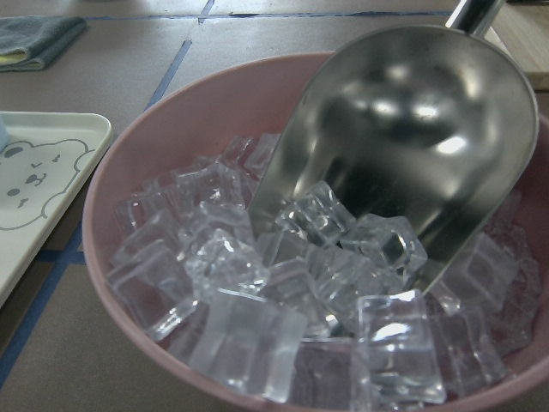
Edge to edge, how wide is the ice located at column 246, row 348? Somewhere near 3.2 cm.
